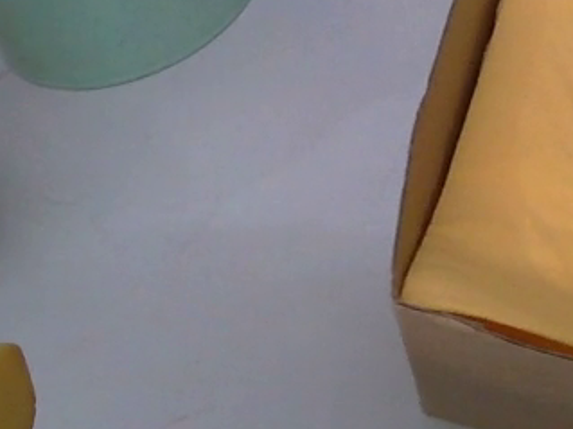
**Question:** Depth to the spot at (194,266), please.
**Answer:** 7.6 in.

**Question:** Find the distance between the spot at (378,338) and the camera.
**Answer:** 6.7 in.

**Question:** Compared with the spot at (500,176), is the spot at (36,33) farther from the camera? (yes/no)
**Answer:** Yes.

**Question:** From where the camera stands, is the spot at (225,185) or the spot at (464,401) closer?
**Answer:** The spot at (464,401).

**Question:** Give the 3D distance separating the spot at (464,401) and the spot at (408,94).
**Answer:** 3.9 in.

